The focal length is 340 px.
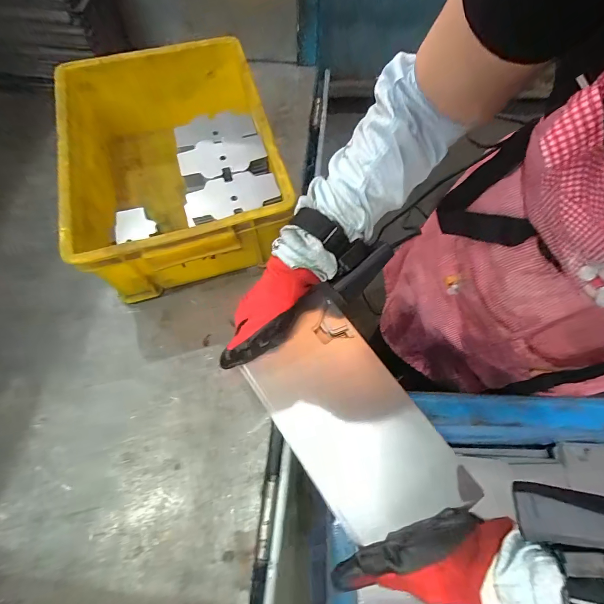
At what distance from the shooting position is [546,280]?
35.6 centimetres

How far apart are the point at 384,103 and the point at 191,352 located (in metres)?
0.355

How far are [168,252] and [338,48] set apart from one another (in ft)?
4.292

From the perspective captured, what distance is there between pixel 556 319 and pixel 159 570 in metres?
0.495

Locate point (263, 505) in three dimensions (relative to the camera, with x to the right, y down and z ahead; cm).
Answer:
(-4.2, 22.3, 37.3)

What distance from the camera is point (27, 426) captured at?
0.412 m

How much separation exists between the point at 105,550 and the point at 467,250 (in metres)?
0.543

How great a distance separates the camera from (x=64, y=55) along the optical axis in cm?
60.7

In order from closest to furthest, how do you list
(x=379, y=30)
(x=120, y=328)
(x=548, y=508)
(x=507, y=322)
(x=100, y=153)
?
(x=548, y=508)
(x=507, y=322)
(x=120, y=328)
(x=100, y=153)
(x=379, y=30)

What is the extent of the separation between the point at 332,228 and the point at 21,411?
0.438m

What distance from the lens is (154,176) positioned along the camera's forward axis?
22.37 inches

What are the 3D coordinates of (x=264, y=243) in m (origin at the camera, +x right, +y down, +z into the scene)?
(-0.052, -0.083, 0.476)

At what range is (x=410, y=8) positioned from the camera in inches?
51.67

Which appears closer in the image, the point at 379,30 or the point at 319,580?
the point at 319,580

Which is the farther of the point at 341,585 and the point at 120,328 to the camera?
the point at 120,328

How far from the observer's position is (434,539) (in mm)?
285

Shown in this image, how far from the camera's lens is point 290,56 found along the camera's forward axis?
69.2 centimetres

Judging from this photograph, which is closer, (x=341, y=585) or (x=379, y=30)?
(x=341, y=585)

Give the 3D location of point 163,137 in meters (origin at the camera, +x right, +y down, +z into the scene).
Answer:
(-0.238, -0.282, 0.582)

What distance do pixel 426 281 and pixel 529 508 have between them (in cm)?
36.9

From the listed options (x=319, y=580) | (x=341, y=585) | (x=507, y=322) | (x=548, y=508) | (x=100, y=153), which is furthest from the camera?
(x=319, y=580)

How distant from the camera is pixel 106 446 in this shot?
0.404m

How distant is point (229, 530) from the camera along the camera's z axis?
1.205 ft
